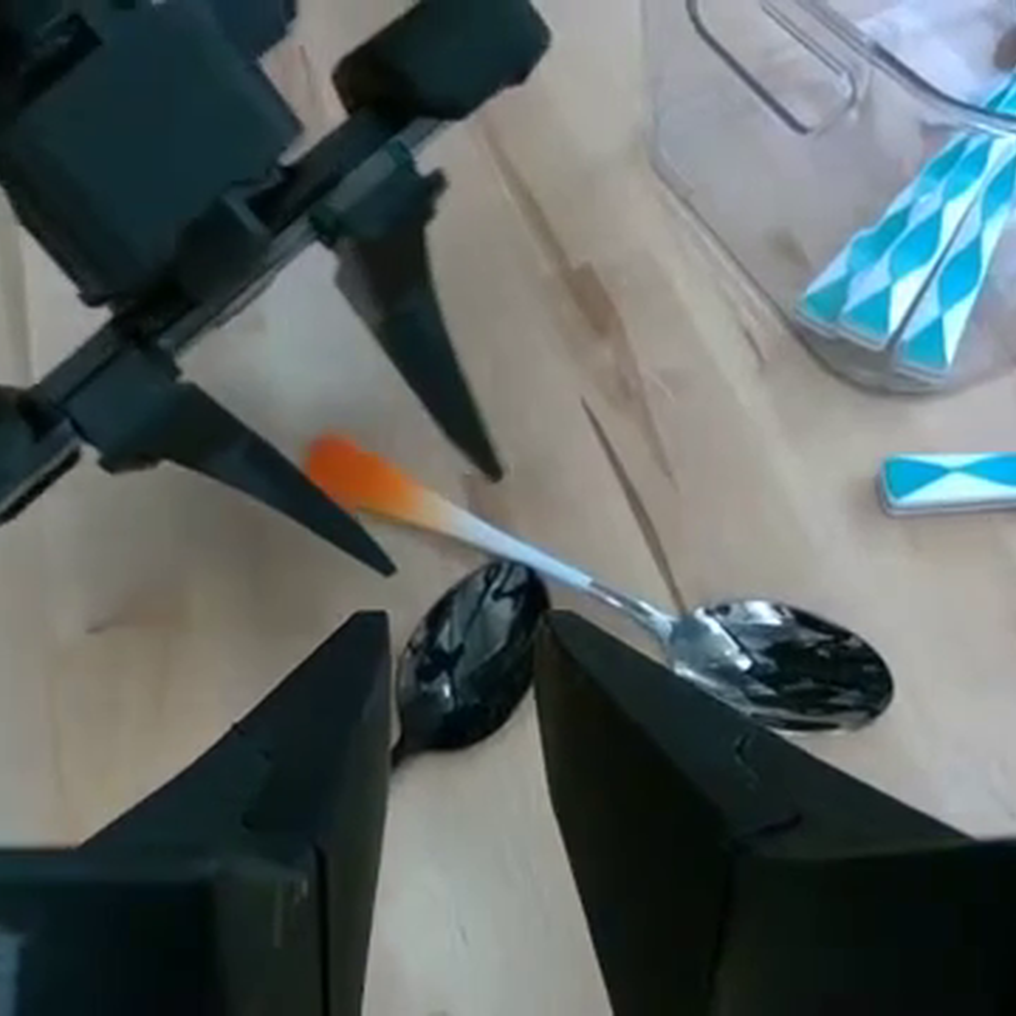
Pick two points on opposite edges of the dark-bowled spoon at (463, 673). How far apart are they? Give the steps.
Physical size ≈ 4.9 cm
Edge pixels: (444, 749), (491, 563)
Size in the image = √((491 - 444)² + (749 - 563)²) = 192 px
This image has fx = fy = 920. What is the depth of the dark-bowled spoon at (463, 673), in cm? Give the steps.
Depth = focal length × physical size / size in the image = 920 × 4.9 / 192 = 23.5 cm
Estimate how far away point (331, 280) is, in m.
0.326
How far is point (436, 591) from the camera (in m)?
0.263
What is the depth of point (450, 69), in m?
0.206
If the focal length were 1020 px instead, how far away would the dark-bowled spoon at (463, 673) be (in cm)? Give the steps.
Depth = focal length × physical size / size in the image = 1020 × 4.9 / 192 = 26.0 cm
